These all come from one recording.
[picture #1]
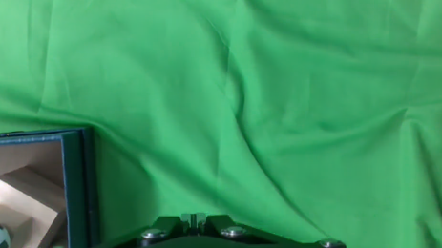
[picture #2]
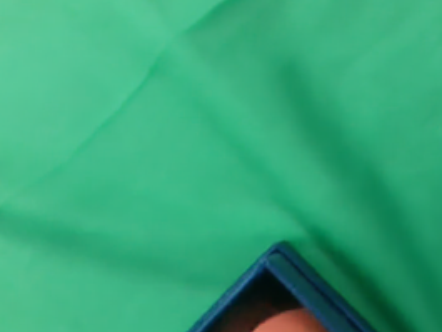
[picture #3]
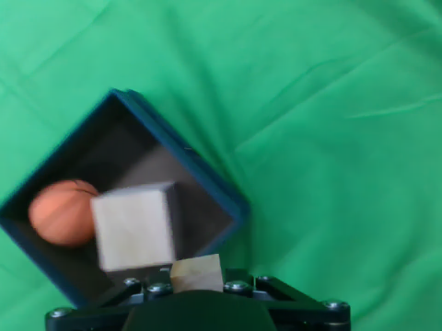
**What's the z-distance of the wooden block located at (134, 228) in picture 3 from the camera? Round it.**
approximately 0.33 m

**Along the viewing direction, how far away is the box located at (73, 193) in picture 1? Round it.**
approximately 0.36 m

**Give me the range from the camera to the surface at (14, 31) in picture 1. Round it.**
approximately 0.41 m

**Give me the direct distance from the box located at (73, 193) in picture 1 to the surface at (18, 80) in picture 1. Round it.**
approximately 0.14 m

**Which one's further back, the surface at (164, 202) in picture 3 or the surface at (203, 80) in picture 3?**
the surface at (203, 80) in picture 3

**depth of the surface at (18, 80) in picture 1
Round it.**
approximately 0.41 m

